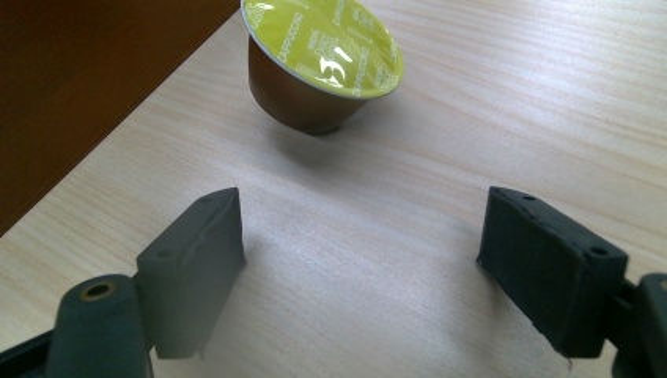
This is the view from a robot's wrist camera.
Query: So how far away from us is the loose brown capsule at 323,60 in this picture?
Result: ~0.096 m
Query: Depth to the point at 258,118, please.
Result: ~0.132 m
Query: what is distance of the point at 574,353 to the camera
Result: ~0.065 m
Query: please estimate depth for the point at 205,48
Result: ~0.151 m
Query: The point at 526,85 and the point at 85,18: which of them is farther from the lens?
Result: the point at 526,85
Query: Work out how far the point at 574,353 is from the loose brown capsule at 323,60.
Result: ~0.089 m
